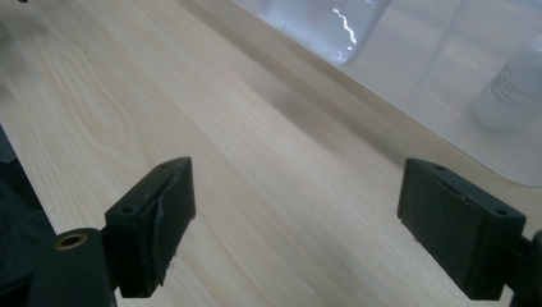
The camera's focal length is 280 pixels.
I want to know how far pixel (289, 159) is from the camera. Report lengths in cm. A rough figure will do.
18cm
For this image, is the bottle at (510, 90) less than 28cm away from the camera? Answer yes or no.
yes
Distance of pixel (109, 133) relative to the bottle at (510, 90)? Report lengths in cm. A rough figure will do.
26cm
